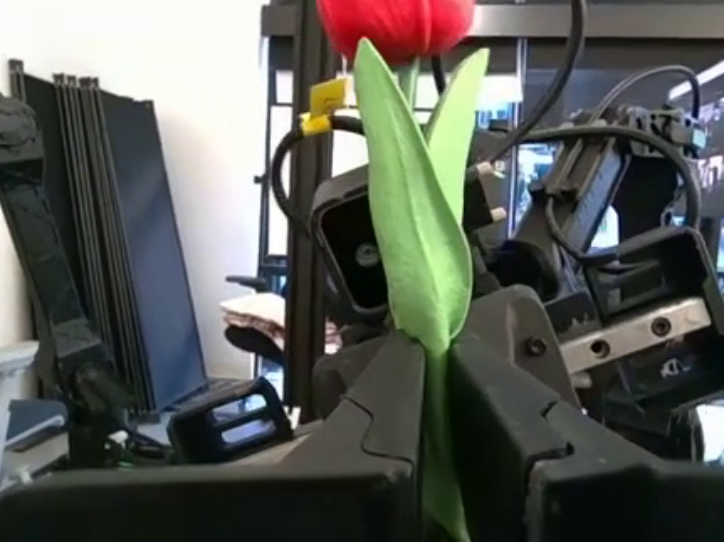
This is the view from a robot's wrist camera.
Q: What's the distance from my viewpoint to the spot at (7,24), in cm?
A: 261.2 cm
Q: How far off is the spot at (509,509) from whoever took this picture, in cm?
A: 6.8 cm
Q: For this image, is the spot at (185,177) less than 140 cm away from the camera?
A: nope
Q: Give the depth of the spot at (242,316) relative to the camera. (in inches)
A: 102.9 in
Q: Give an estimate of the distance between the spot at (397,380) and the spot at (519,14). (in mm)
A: 3628 mm
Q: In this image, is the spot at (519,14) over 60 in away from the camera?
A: yep
